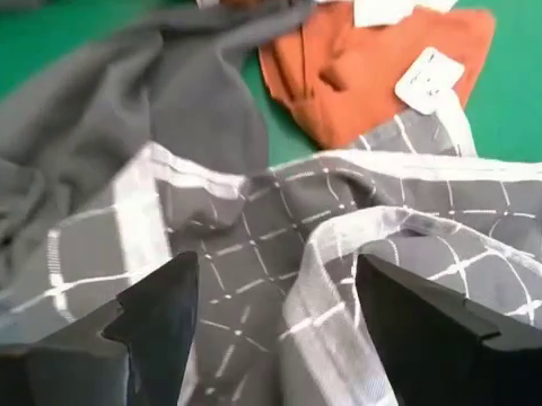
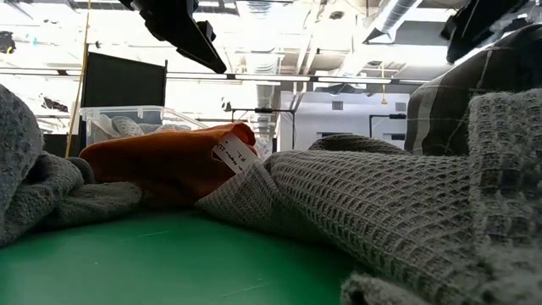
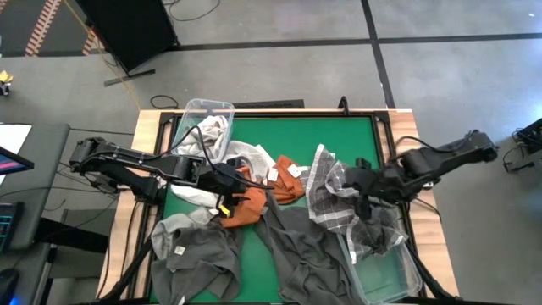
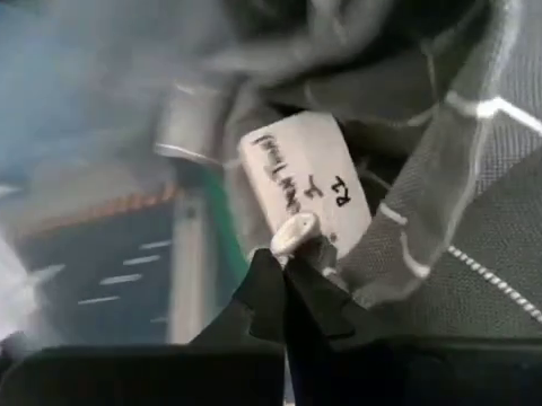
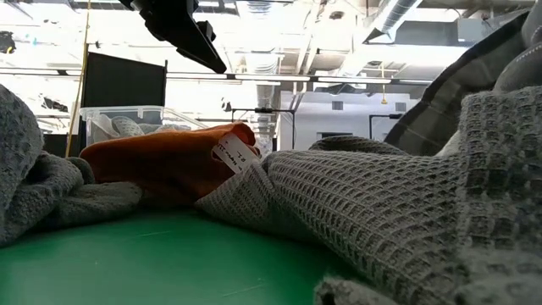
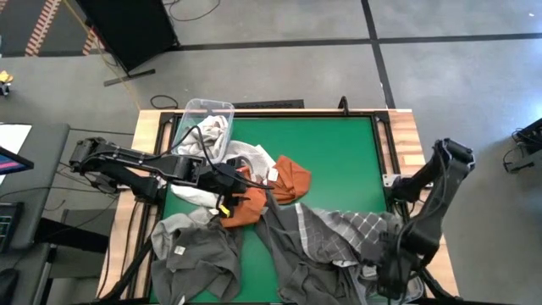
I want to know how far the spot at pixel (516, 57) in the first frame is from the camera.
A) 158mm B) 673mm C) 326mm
C)
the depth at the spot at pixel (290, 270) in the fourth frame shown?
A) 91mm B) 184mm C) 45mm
A)
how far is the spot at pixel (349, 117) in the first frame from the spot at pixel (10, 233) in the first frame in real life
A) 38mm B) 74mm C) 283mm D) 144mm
C)
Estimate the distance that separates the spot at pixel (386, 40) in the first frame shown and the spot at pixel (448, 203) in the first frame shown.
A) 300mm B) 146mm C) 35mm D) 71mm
B)
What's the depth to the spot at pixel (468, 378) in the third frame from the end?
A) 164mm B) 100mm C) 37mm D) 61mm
C)
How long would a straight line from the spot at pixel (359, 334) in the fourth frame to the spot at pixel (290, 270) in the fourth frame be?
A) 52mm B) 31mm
B)
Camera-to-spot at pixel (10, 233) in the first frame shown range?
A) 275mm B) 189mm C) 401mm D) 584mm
A)
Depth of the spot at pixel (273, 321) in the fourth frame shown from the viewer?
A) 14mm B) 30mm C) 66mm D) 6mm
C)
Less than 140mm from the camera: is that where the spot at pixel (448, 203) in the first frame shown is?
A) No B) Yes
A)
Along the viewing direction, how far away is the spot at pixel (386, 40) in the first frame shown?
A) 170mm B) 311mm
B)
